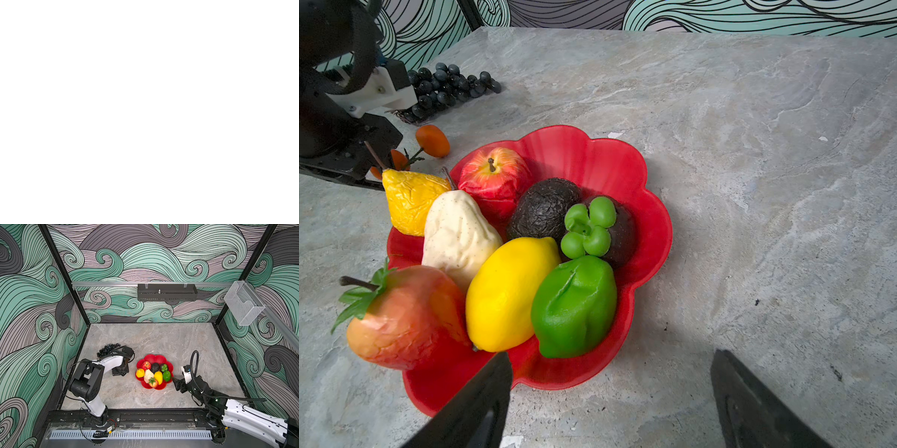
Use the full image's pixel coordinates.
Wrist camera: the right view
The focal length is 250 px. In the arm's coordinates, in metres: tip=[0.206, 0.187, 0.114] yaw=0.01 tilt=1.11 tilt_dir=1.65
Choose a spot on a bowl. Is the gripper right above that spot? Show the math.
Bowl: at (629, 174)
Where the gripper would land: (630, 392)
Offset right in the picture: about 0.012 m
Offset up in the picture: about 0.165 m
Picture right, in the arm's axes = (cos(yaw), sin(yaw)) = (cos(0.01), sin(0.01)) = (1.000, 0.010)
Picture up, in the arm's axes = (-sin(yaw), cos(yaw)) = (-0.010, 1.000)
Move = offset right * picture right + offset up * picture up = 0.012 * (1.000, 0.010) + 0.165 * (-0.010, 1.000) = (0.010, 0.165) m
Goal = tip + move = (0.206, 0.187) + (0.010, 0.165) = (0.216, 0.352) m
Distance to move = sqrt(0.010^2 + 0.165^2) = 0.165 m
Lined up (within 0.02 m)? 0.165 >= 0.02, so no
